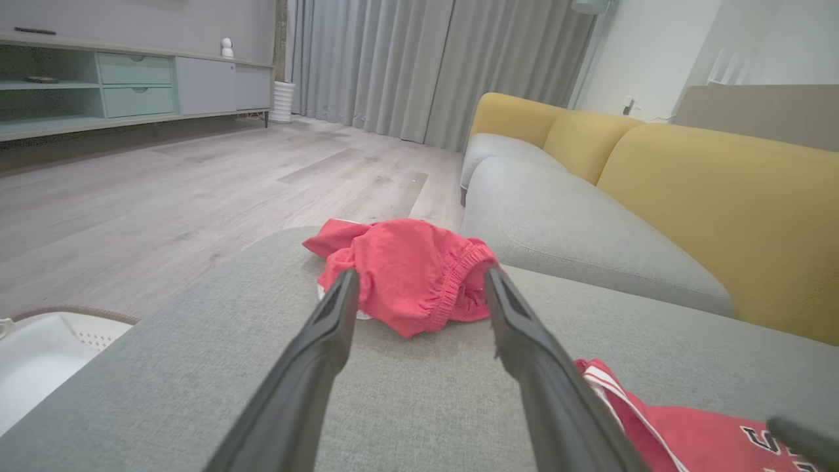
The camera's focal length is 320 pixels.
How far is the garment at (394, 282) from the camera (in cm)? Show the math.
Real size ≈ 10.0 cm
Edge pixels: (387, 324), (406, 218)
Size in pixels = √((406 - 387)² + (324 - 218)²) = 108 px
Distance from the camera = focal length · real size / size in pixels = 320 · 10.0 / 108 = 29.6 cm
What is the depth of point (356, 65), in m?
3.435
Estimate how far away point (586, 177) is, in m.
1.680
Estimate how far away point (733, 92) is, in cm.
124.5
